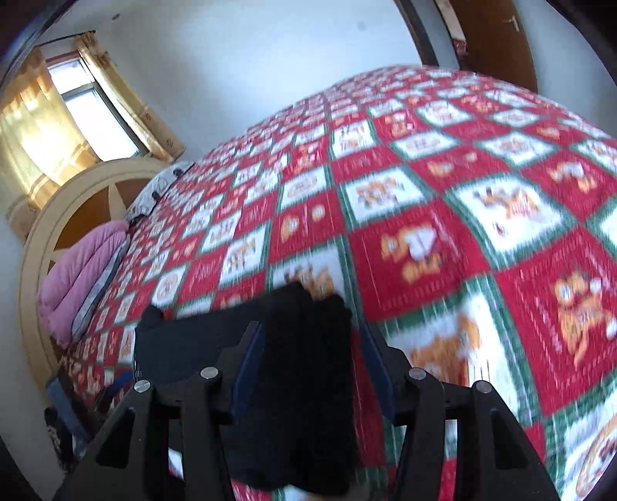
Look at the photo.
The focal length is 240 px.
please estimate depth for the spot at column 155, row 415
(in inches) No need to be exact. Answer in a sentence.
Along the camera's viewing axis, the spot at column 155, row 415 is 2 inches out.
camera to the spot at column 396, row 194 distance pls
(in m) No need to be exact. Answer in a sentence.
The spot at column 396, row 194 has a depth from the camera of 0.22 metres.
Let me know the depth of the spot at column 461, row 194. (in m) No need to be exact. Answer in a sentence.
Measured from the camera, the spot at column 461, row 194 is 0.17 metres away.
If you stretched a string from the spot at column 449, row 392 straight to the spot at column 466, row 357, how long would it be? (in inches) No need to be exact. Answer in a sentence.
Taking depth into account, the spot at column 449, row 392 and the spot at column 466, row 357 are 2 inches apart.
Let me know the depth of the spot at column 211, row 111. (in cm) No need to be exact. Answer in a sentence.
The spot at column 211, row 111 lies at roughly 186 centimetres from the camera.
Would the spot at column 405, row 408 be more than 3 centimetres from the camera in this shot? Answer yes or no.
Yes
